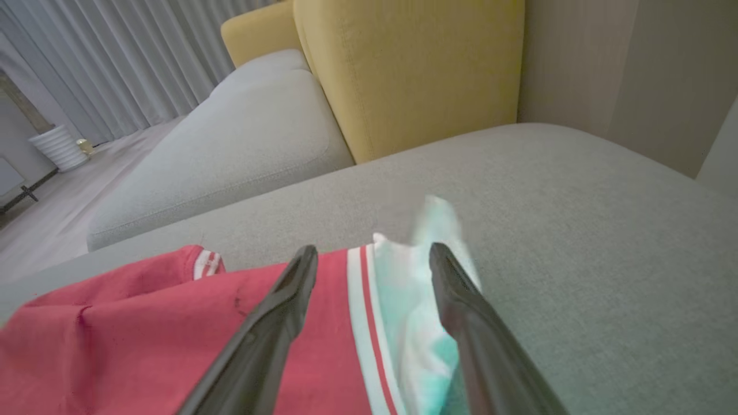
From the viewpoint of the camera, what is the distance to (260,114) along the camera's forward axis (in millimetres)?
737

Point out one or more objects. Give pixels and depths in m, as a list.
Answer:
- red cloth (144,334): 0.156 m

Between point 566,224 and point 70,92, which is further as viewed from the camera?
point 70,92

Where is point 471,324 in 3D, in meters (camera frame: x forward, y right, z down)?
(0.074, 0.027, 0.025)

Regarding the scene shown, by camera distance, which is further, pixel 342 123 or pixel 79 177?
pixel 79 177

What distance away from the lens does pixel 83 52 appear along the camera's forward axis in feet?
8.975

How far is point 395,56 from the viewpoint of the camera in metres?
0.411

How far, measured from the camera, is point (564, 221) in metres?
0.220

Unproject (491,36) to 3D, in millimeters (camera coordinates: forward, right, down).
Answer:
(420, 184, -294)

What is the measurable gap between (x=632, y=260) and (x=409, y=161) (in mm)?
245

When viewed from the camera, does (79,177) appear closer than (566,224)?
No

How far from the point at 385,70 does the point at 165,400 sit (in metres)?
0.450

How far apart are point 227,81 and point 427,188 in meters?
1.806

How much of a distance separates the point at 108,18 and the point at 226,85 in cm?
253.8

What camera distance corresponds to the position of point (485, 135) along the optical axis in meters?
0.392

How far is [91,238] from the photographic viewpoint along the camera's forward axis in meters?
0.532

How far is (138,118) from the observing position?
320.0cm

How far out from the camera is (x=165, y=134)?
2.691 meters
